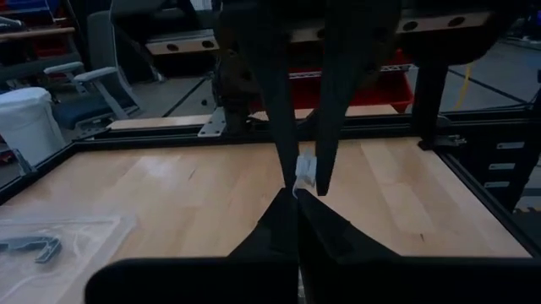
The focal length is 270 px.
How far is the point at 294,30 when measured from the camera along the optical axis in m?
0.130

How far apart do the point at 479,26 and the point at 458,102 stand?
3074 mm

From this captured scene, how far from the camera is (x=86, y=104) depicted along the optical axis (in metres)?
1.847

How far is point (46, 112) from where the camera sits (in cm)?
193.8

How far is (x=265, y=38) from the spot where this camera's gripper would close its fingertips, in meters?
0.072

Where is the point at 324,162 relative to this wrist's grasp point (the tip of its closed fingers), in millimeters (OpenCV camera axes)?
(12, -16, 8)

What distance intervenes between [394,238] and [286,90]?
266 mm

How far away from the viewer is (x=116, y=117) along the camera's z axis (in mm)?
1819

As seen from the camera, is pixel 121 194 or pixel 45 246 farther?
pixel 121 194

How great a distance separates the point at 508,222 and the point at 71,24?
4.526 metres

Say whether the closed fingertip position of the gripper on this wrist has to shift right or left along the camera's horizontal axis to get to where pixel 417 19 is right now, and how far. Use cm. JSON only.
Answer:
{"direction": "right", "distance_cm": 5.5}

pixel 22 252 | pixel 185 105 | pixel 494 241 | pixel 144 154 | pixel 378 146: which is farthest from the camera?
pixel 185 105

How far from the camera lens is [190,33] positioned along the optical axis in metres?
0.138

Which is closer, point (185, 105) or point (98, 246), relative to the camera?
point (98, 246)

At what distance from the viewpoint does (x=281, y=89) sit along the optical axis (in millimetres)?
119

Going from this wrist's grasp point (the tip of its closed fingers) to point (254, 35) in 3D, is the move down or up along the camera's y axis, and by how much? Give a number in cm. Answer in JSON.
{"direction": "up", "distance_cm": 7.2}

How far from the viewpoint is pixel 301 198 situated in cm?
9.3

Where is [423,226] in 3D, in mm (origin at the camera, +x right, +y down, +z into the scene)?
(181, 86, 324)

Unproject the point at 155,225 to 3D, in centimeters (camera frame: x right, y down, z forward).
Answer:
(-15.7, 9.6, 36.6)

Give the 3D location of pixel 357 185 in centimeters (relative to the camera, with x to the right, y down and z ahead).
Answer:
(12.6, 4.6, 40.7)

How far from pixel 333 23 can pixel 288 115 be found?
0.142ft

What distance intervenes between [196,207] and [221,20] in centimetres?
31.8

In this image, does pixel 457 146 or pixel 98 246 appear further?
pixel 457 146

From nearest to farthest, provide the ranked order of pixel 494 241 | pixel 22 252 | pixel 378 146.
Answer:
pixel 494 241 → pixel 22 252 → pixel 378 146

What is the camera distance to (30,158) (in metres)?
1.956

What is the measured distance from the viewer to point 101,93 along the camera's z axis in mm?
1707

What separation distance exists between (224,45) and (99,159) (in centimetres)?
54.6
